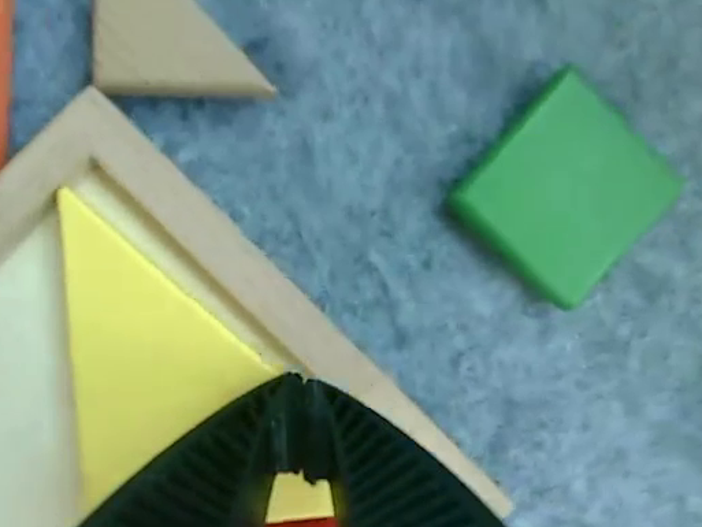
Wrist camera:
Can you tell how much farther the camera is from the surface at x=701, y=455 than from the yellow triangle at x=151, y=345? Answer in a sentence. From the camera, the surface at x=701, y=455 is more distant than the yellow triangle at x=151, y=345 by 2.5 centimetres.
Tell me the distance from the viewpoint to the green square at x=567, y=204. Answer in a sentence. The estimated depth of the green square at x=567, y=204 from the camera is 12.4 centimetres.
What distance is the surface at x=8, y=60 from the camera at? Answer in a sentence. The distance from the camera to the surface at x=8, y=60 is 11.8 centimetres.
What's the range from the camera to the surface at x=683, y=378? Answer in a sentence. The distance from the camera to the surface at x=683, y=378 is 14.0 centimetres.
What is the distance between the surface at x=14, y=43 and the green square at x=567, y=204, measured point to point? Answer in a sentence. Measured in 3D, the distance from the surface at x=14, y=43 to the green square at x=567, y=204 is 11.3 centimetres.
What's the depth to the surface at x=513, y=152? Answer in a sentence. The surface at x=513, y=152 lies at roughly 12.2 centimetres from the camera.
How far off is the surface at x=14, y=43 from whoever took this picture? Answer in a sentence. The scene depth at the surface at x=14, y=43 is 12.0 centimetres.
